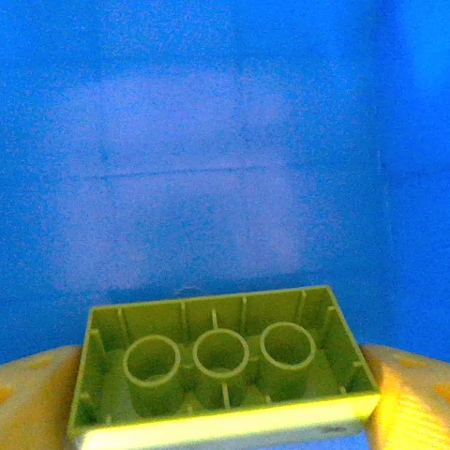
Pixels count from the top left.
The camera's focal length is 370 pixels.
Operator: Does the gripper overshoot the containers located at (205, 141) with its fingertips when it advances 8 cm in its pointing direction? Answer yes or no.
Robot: yes
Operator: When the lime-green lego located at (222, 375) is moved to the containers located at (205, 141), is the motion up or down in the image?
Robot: up
